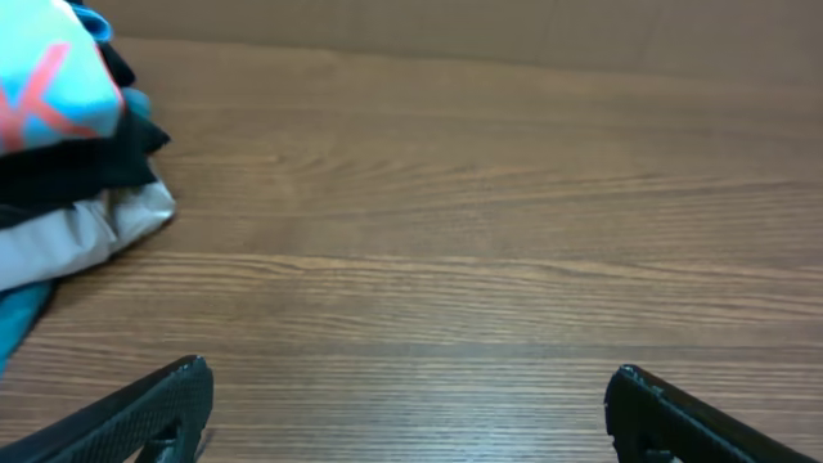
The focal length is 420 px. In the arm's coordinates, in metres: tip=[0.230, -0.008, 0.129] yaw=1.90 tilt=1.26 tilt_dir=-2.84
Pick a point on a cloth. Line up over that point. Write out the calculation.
Cloth: at (23, 300)
Going straight down, the gripper lands: below the picture
Error right in the picture ~ -0.215 m
Error up in the picture ~ 0.099 m
Picture right, in the arm's axes = (cos(yaw), sin(yaw)) = (cos(1.90), sin(1.90)) = (-0.323, 0.946)
Picture up, in the arm's axes = (-sin(yaw), cos(yaw)) = (-0.946, -0.323)
Move = error right * picture right + error up * picture up = -0.215 * (-0.323, 0.946) + 0.099 * (-0.946, -0.323) = (-0.024, -0.235) m
New position = tip + move = (0.230, -0.008) + (-0.024, -0.235) = (0.206, -0.243) m
Distance to move = sqrt((-0.024)**2 + (-0.235)**2) = 0.236 m
Lined up before moving (within 0.02 m)? 0.236 >= 0.02, so no
